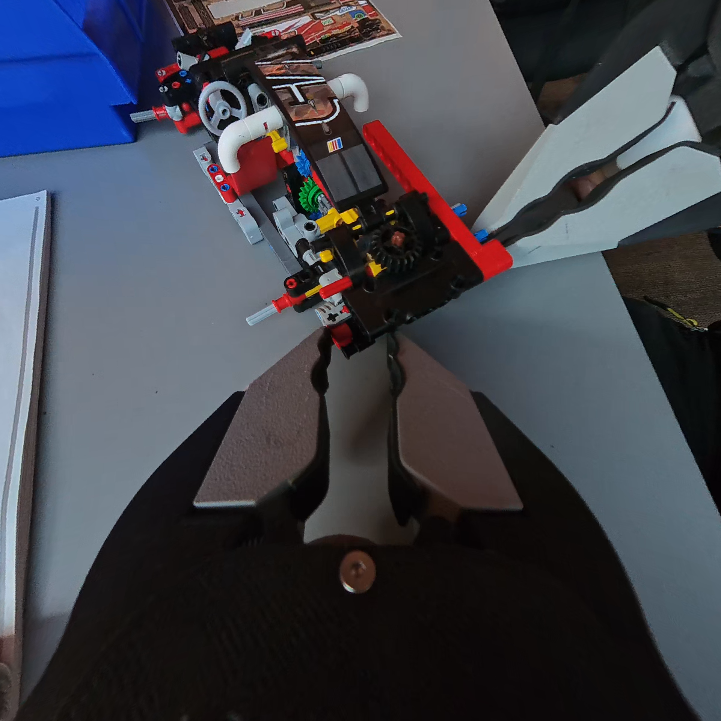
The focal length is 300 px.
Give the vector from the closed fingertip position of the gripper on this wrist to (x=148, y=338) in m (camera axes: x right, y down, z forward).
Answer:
(-0.116, 0.003, 0.013)

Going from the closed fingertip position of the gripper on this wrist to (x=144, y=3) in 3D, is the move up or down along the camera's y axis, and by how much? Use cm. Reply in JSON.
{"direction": "up", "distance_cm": 23.8}

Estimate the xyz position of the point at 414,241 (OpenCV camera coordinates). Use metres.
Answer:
(0.022, -0.047, 0.120)

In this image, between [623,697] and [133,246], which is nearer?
[623,697]

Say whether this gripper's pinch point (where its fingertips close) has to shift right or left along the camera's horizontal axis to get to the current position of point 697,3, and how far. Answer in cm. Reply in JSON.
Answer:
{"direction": "right", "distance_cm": 12.6}

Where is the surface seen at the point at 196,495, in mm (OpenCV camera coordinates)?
(-35, 29, 65)

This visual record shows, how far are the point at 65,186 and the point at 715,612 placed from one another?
41.3 cm

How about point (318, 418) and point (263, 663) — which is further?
point (318, 418)

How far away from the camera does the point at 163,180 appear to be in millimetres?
200

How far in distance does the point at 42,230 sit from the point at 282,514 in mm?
236

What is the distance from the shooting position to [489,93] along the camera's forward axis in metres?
0.229

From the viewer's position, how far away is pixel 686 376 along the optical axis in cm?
26.3

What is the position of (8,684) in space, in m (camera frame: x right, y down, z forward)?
(-0.135, 0.124, 0.116)

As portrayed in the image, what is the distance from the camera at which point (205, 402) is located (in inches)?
6.10

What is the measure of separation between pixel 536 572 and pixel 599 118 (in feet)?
0.566

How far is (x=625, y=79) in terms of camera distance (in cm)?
12.2

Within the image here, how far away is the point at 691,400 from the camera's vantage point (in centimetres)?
25.6

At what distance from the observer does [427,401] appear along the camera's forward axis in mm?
90

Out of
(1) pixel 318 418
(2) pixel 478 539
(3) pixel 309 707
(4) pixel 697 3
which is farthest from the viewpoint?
(4) pixel 697 3

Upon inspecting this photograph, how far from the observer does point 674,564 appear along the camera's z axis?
0.439 ft

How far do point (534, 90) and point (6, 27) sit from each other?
35.96 inches

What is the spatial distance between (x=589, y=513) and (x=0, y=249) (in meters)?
0.300

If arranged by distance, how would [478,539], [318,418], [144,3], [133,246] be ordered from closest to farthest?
[478,539]
[318,418]
[133,246]
[144,3]

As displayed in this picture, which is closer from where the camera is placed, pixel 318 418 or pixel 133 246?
pixel 318 418

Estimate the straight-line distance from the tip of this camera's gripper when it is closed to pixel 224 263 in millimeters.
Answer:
96

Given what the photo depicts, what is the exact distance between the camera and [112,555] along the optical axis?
0.055 meters

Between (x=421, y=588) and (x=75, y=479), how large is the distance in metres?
0.174
